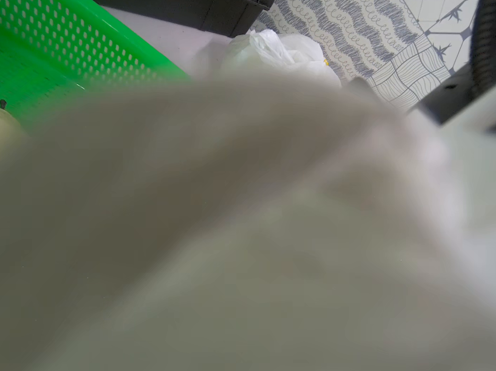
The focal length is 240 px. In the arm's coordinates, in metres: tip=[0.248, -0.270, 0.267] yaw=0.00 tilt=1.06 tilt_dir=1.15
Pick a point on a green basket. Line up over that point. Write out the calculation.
Green basket: pixel (46, 46)
Spot straight below the gripper: (153, 324)
Error right in the image ≈ -0.180 m
Error up in the image ≈ 0.278 m
Image right, in the arm's axes = (cos(yaw), sin(yaw)) = (cos(0.00), sin(0.00)) = (1.000, 0.000)
Image up, in the arm's axes = (-sin(yaw), cos(yaw)) = (0.000, 1.000)
Move = error right × image right + error up × image up = -0.180 × (1.000, 0.000) + 0.278 × (0.000, 1.000) = (-0.180, 0.278) m
Target = tip + move = (0.248, -0.270) + (-0.180, 0.278) = (0.068, 0.008) m
Distance to move = √((-0.180)² + 0.278²) = 0.331 m
Lined up already (within 0.02 m)? 0.331 ≥ 0.02, so no
